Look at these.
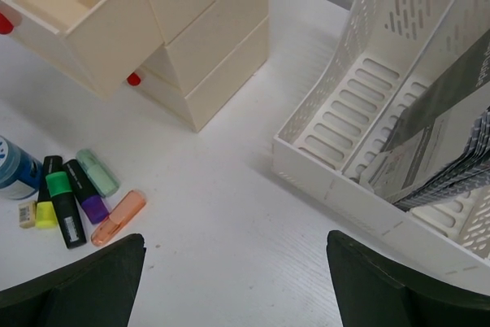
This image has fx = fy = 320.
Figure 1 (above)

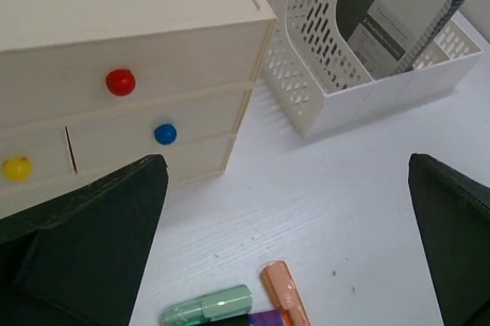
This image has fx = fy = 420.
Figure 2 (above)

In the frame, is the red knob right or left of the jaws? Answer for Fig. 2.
left
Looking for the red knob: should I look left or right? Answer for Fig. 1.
left
